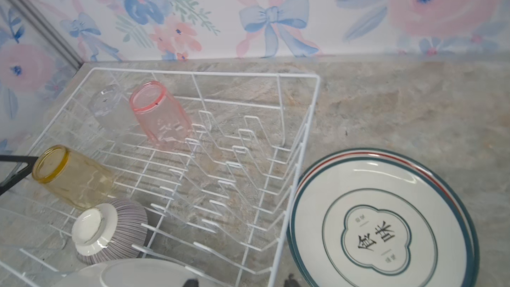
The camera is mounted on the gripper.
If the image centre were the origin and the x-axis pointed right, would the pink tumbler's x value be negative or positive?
negative
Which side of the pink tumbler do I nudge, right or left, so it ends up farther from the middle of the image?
right
